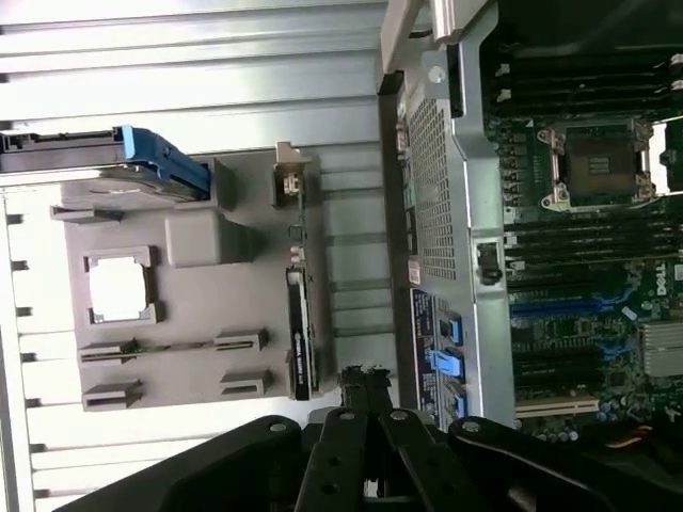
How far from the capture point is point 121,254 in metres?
0.342

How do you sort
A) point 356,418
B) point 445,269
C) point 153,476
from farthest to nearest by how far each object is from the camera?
point 445,269 → point 356,418 → point 153,476

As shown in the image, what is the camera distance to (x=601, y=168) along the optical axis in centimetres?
34.8

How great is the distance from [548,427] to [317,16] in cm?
40.1

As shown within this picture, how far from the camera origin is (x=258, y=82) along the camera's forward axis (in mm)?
356

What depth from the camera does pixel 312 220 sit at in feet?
1.176

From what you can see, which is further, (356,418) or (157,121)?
(157,121)

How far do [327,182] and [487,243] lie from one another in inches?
7.54

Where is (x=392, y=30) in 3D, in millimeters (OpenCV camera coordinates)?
(33, -146, 263)

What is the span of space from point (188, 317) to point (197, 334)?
0.017m

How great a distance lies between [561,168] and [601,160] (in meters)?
0.036

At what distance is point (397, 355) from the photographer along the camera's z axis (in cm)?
35.3

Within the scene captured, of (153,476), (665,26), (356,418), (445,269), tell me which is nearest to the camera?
(153,476)

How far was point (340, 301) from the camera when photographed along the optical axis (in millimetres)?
366

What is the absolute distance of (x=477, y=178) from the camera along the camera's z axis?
19.6 centimetres

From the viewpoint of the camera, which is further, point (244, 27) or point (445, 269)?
point (244, 27)

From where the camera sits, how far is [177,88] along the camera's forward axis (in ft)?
1.167

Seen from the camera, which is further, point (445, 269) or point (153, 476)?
point (445, 269)

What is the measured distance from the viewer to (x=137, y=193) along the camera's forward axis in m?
0.259

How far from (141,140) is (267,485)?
0.169 m

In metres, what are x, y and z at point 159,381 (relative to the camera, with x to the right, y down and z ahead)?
(-0.154, 0.102, 0.356)

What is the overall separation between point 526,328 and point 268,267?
224mm

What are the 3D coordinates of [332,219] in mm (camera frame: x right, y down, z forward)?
(-7, -36, 363)
